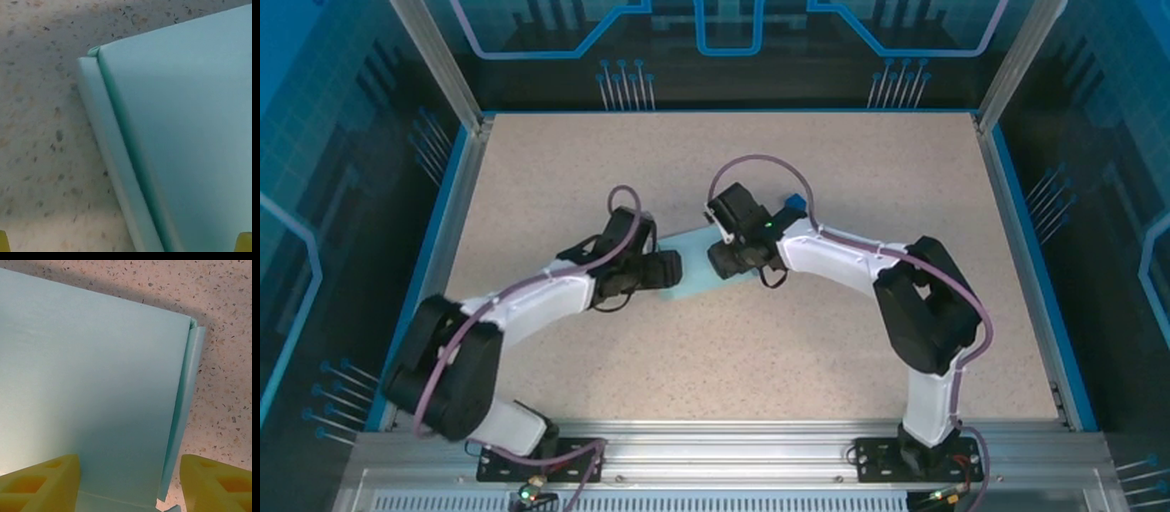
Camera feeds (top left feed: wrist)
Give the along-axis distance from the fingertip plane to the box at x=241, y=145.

About 3.4 centimetres.

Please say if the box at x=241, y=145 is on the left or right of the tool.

Right.

